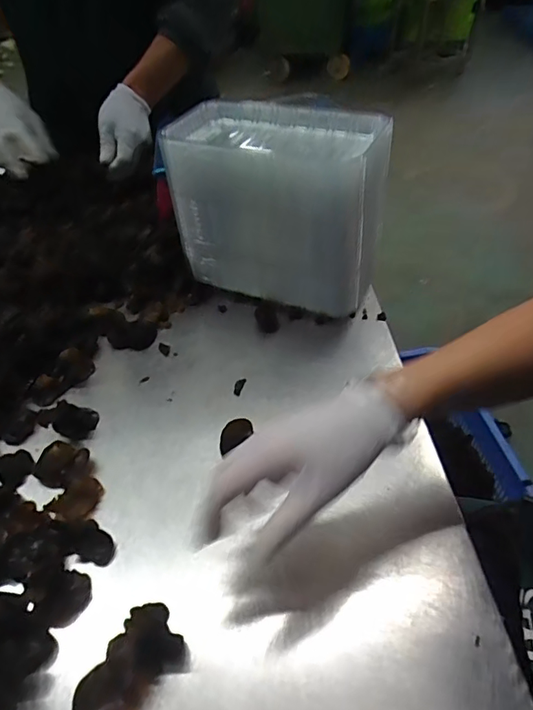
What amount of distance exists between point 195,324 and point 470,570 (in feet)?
1.32

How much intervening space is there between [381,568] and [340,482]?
0.12 m

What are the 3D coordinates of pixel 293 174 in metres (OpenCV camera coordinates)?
(0.026, -0.178, 0.479)

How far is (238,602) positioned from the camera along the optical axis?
37.4 cm

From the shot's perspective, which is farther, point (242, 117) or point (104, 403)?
point (242, 117)

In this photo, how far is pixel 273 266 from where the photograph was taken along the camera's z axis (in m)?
0.59

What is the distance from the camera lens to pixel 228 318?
629mm

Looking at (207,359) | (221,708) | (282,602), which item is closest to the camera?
(221,708)

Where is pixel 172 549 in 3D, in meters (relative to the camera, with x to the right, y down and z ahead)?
(-0.079, 0.164, 0.410)

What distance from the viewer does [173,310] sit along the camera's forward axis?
0.66 m

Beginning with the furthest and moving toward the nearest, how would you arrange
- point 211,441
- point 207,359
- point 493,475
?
point 493,475
point 207,359
point 211,441

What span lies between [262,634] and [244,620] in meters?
0.02

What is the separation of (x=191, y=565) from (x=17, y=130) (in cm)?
76.2

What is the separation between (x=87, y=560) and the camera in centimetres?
40.8

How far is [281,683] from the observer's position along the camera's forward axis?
0.34 meters

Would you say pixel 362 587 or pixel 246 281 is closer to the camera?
pixel 362 587

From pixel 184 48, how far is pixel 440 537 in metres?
0.82

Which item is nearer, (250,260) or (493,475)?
(250,260)

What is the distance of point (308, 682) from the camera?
1.121 feet

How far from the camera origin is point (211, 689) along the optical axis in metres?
0.34

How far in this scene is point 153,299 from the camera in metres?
0.66

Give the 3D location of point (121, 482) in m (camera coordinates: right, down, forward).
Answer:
(-0.137, 0.120, 0.460)

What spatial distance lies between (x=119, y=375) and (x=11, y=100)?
1.864ft
